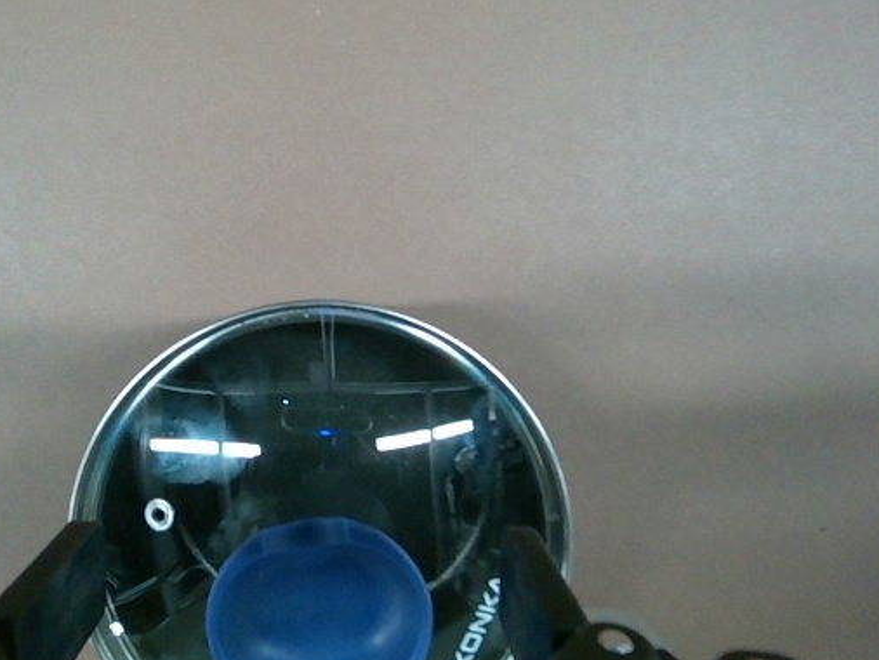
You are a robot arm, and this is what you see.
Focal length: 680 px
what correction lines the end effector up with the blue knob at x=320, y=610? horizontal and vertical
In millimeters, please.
3 mm right and 20 mm down
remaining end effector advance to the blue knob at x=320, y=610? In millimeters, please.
14 mm
